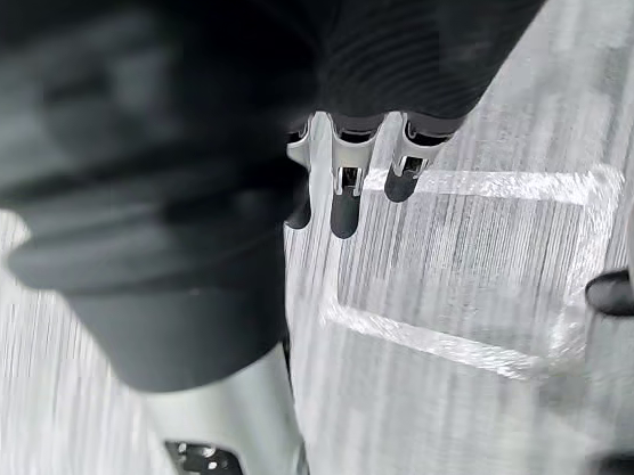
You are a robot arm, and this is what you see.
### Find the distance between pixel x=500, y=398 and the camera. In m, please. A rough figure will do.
It's about 0.50 meters away.

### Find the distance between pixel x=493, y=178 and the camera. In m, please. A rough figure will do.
It's about 0.53 meters away.

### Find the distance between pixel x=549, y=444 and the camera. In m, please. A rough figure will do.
It's about 0.47 meters away.

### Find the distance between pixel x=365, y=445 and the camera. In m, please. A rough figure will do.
It's about 0.62 meters away.

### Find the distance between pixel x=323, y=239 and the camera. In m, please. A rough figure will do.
It's about 0.70 meters away.

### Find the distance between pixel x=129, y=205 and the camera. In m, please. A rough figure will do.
It's about 0.05 meters away.

